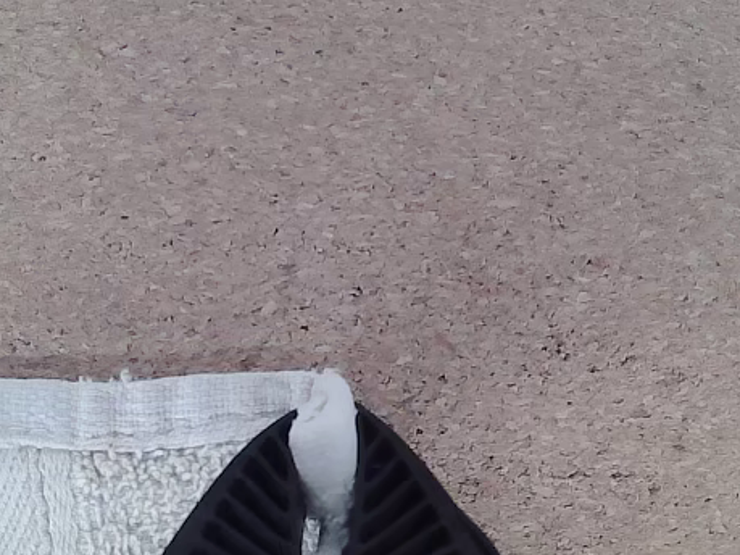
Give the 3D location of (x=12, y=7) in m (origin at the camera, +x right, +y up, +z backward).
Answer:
(-0.058, 0.045, -0.129)

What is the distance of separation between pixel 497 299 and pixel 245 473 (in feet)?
0.14

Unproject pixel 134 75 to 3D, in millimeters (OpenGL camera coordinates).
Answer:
(-36, 31, -129)

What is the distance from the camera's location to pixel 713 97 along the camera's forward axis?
132mm

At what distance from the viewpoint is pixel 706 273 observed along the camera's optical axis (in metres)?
0.13

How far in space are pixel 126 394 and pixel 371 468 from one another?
0.04 metres

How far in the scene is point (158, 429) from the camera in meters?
0.12

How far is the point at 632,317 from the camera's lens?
0.421 feet

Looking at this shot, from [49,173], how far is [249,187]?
31 mm

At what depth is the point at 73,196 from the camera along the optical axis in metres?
0.13

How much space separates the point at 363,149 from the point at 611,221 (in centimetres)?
3.9

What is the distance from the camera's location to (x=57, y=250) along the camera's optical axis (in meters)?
0.13

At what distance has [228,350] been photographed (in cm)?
12.6

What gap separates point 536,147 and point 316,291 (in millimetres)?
39

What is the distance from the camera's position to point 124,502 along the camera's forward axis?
12.3 cm

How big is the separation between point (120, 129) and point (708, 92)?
0.09m

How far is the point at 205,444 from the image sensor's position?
0.12 meters

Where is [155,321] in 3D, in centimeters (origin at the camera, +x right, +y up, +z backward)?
(-3.1, -0.6, -12.5)
